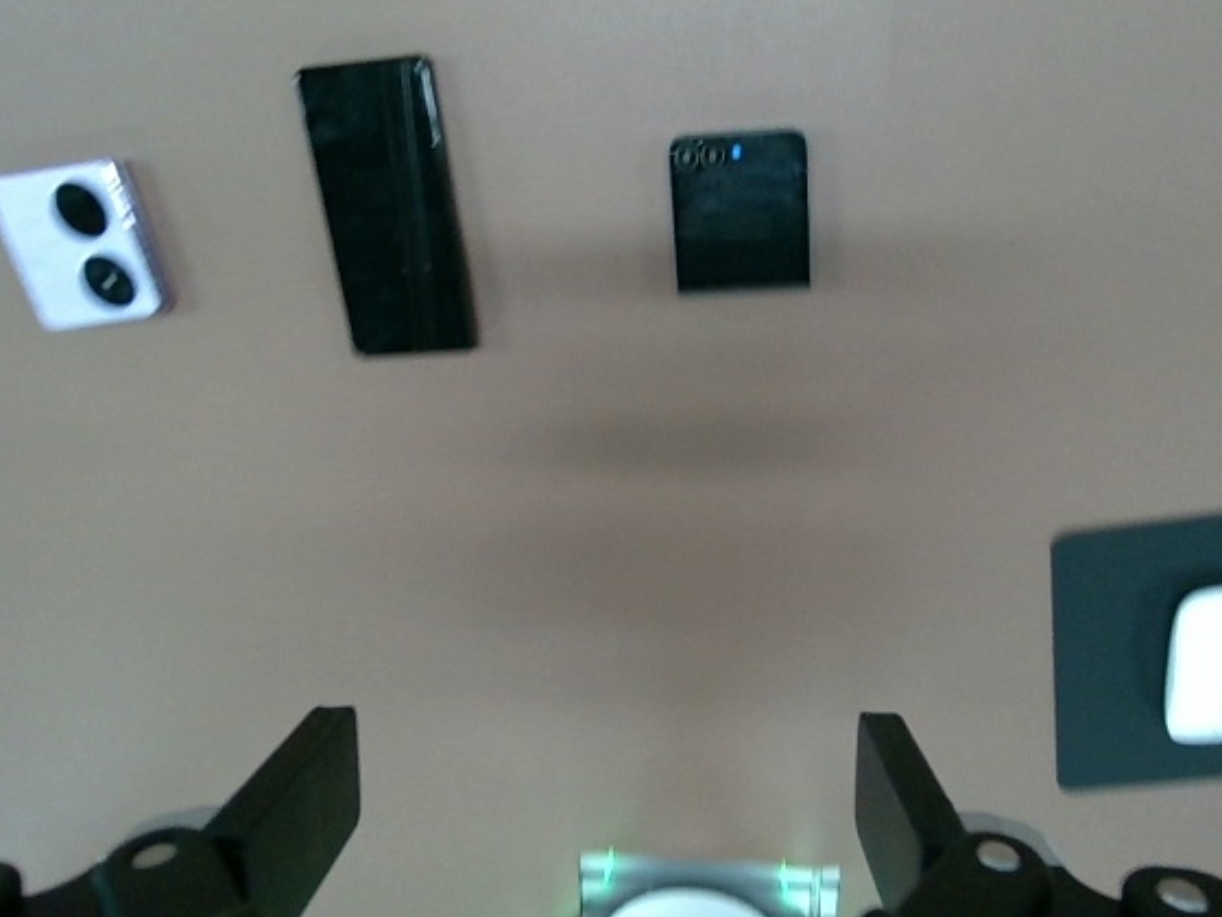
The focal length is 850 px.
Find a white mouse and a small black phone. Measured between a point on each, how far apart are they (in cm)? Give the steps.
White mouse: pixel (1220, 669), depth ~ 50.6 cm
Small black phone: pixel (736, 182), depth ~ 43.8 cm
Gap in the image plane ~ 40.6 cm
Depth gap = 50.6 - 43.8 = 6.8 cm
Total distance = sqrt(gap in the image plane**2 + depth gap**2) = sqrt(40.6**2 + 6.8**2) = 41.2 cm
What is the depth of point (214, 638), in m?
0.58
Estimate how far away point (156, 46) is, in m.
0.44
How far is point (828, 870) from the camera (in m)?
0.62
